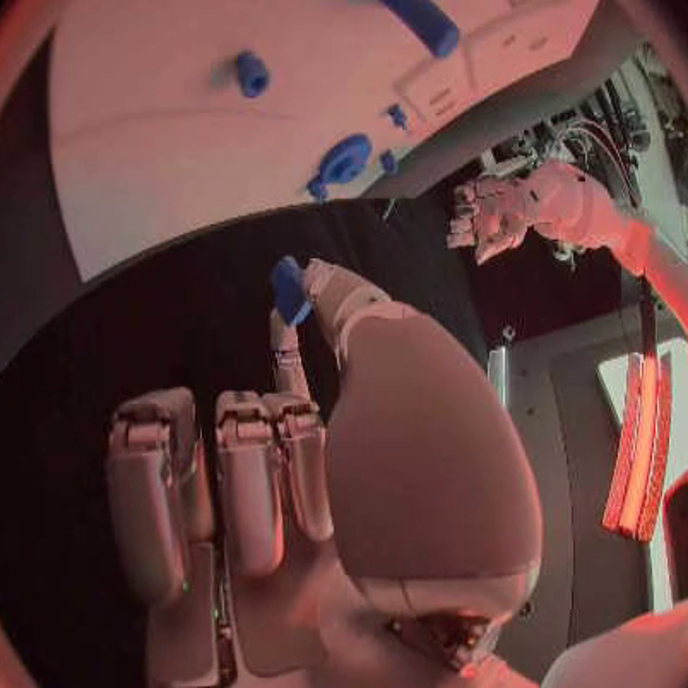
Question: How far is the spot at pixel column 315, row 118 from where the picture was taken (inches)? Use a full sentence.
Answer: The camera sees the spot at pixel column 315, row 118 at a depth of 5.8 inches.

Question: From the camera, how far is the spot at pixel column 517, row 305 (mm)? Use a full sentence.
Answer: The distance between the lens and the spot at pixel column 517, row 305 is 2549 millimetres.

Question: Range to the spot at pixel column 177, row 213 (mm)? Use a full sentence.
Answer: The distance from the camera to the spot at pixel column 177, row 213 is 140 millimetres.

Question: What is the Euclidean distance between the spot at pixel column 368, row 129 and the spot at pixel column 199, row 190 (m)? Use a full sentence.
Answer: Taking depth into account, the spot at pixel column 368, row 129 and the spot at pixel column 199, row 190 are 0.165 metres apart.

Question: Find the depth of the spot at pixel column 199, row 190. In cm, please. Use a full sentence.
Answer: Looking through the camera, the spot at pixel column 199, row 190 is about 13.9 centimetres away.

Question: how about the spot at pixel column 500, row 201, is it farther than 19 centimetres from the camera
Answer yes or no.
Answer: Yes

